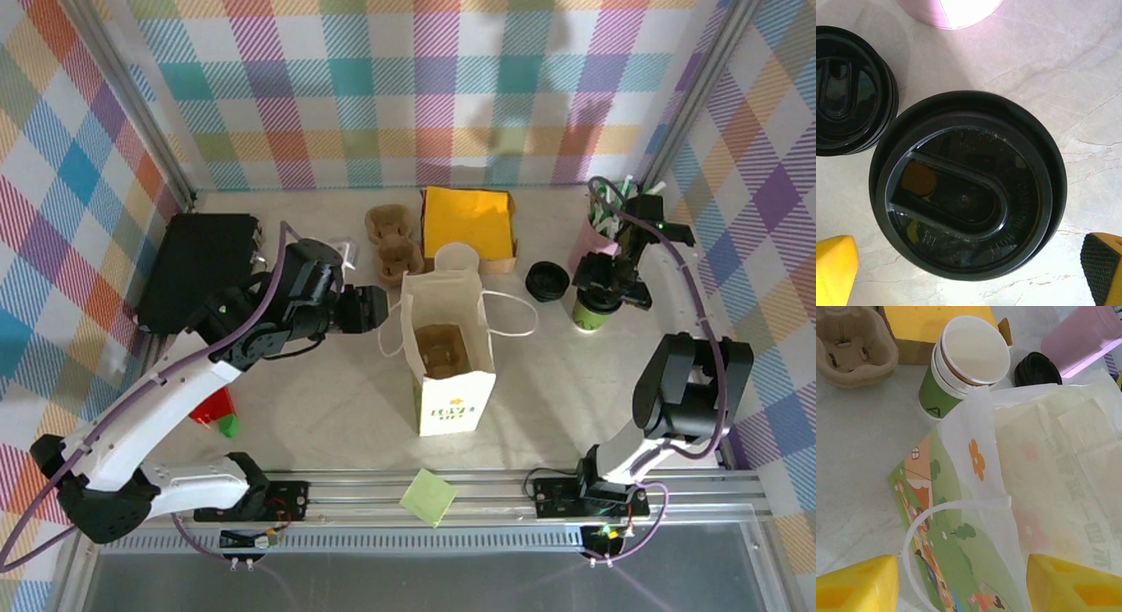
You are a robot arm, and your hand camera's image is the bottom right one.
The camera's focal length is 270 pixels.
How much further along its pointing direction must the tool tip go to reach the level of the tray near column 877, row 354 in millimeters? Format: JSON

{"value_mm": 335}

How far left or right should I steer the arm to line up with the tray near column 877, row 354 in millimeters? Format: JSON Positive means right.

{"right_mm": -113}

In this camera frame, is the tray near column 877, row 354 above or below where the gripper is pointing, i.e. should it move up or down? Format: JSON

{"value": "up"}

